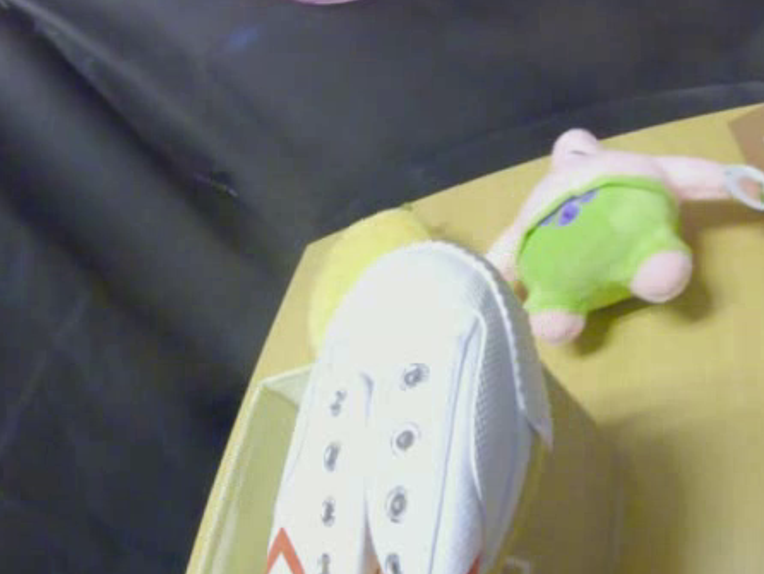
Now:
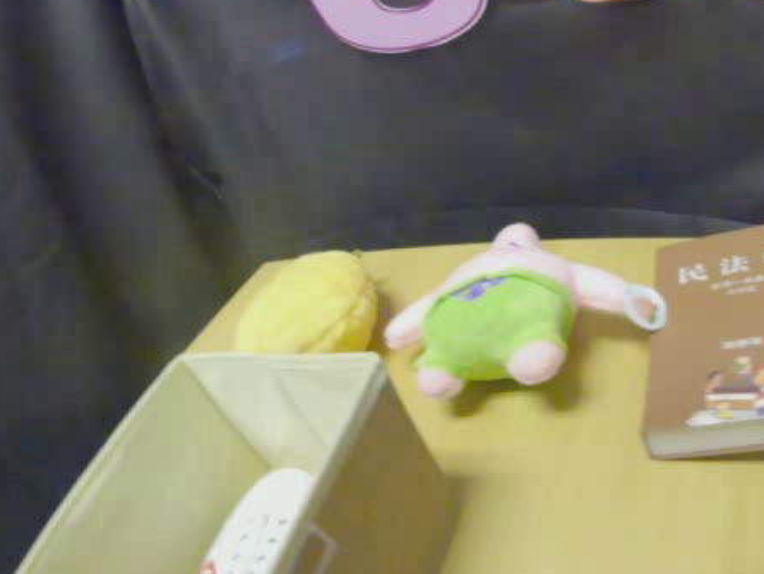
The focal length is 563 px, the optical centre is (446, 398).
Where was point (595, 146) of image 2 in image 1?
[610, 38]
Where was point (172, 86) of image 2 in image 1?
[139, 102]
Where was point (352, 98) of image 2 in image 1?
[336, 55]
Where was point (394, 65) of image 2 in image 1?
[366, 11]
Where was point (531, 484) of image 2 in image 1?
[694, 411]
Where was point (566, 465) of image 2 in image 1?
[724, 380]
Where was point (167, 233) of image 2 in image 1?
[195, 246]
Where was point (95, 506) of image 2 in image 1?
[225, 564]
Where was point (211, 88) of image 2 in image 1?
[181, 90]
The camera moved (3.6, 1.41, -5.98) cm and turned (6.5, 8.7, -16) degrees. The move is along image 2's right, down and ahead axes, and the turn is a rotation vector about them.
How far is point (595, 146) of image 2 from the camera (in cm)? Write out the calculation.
Same point in image 1: (610, 38)
Lens distortion: too large to triangulate
Estimated depth: about 67.8 cm
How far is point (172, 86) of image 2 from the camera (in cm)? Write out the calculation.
Same point in image 1: (139, 102)
Lens distortion: too large to triangulate
Estimated depth: about 76.0 cm
